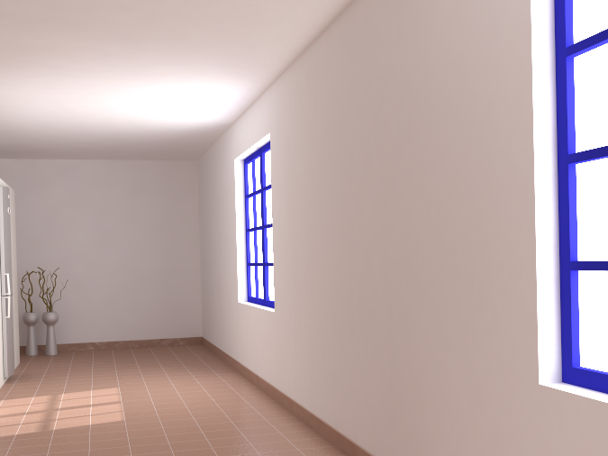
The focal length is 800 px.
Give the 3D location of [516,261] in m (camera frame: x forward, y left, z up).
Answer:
(2.66, -0.71, -0.11)

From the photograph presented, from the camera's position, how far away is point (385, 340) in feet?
12.8

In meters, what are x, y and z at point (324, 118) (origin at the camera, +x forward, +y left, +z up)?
(4.89, -0.13, 0.66)

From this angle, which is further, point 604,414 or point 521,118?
point 521,118

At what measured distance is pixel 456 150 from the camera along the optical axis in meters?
3.11

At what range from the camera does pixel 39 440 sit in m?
5.17

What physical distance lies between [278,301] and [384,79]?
274cm

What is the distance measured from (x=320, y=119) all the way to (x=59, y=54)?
178 centimetres

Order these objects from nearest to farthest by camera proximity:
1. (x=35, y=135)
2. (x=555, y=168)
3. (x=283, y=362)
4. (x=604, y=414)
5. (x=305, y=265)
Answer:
(x=604, y=414), (x=555, y=168), (x=305, y=265), (x=283, y=362), (x=35, y=135)

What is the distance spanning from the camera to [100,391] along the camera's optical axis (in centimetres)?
708

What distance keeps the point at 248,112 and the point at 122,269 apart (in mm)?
4187

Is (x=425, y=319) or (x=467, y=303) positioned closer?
(x=467, y=303)

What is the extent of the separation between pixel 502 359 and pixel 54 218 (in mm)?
8716

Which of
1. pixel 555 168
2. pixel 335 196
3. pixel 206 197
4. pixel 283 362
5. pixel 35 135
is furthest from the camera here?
pixel 206 197

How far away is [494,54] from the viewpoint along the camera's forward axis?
2.80 meters

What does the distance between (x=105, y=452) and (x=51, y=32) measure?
251 cm

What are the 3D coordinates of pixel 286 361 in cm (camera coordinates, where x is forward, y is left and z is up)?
(599, 13, -101)

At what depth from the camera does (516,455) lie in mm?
2658

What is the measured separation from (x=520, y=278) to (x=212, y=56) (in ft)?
11.0

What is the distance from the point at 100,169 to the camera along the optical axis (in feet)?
35.0

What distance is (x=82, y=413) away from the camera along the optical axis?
6.07 m

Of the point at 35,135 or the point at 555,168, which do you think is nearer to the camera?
the point at 555,168

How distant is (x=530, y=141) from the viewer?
2.57 m
